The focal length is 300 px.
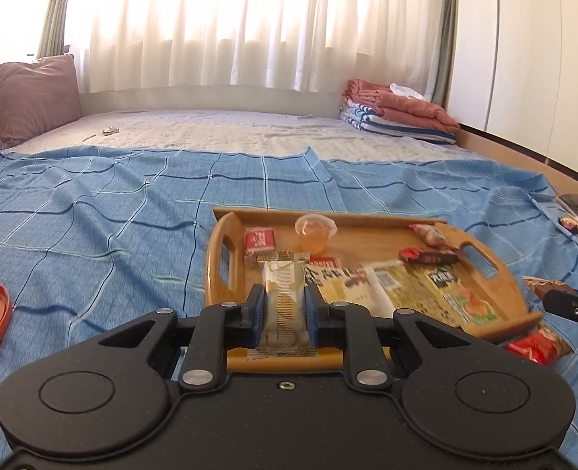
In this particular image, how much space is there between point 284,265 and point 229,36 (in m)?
1.560

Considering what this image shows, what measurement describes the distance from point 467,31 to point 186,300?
181.6cm

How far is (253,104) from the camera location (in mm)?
1505

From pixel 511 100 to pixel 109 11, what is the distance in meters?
2.084

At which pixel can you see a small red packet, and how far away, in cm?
[260, 241], 34.4 cm

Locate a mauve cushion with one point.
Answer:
(30,95)

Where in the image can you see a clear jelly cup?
(315, 228)

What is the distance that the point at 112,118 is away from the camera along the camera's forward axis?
3.882 ft

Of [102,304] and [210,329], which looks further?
[102,304]

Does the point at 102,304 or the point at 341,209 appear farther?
the point at 341,209

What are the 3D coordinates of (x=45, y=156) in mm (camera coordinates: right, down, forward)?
(-662, -202, 583)

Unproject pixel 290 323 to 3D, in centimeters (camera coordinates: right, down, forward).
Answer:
(0.1, 4.1, 13.4)

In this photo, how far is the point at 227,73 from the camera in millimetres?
1378

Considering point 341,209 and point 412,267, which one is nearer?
point 412,267

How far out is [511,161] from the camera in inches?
40.76

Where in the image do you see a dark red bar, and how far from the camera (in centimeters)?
(427, 256), 34.7 centimeters

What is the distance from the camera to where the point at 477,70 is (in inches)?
44.87

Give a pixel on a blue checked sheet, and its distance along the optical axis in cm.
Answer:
(89, 223), 32.5 cm

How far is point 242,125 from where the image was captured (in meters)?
1.128

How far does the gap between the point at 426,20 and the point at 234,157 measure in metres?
1.638

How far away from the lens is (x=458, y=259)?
0.368m

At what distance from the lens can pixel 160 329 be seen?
8.1 centimetres
